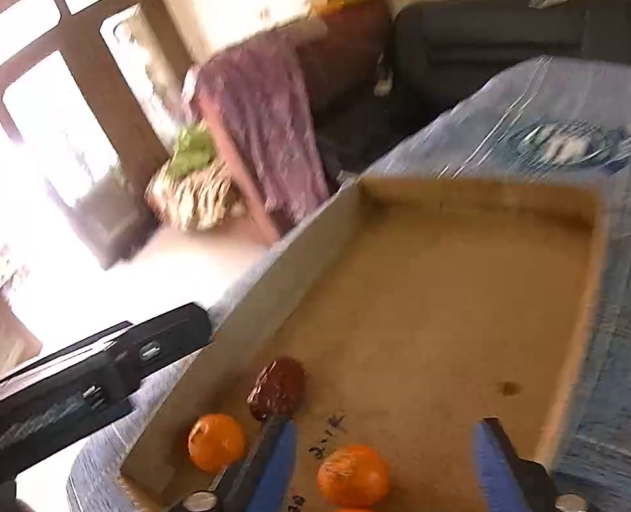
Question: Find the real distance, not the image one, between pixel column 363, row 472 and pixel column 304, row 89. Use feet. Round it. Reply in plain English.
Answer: Best guess: 5 feet.

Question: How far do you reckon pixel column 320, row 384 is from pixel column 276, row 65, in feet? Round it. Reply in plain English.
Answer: About 4 feet.

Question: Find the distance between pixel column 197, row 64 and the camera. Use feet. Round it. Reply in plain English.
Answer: Close to 10 feet.

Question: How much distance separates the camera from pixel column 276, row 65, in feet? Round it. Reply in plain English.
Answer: About 4 feet.

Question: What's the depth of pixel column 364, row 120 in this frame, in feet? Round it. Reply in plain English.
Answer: Approximately 5 feet.

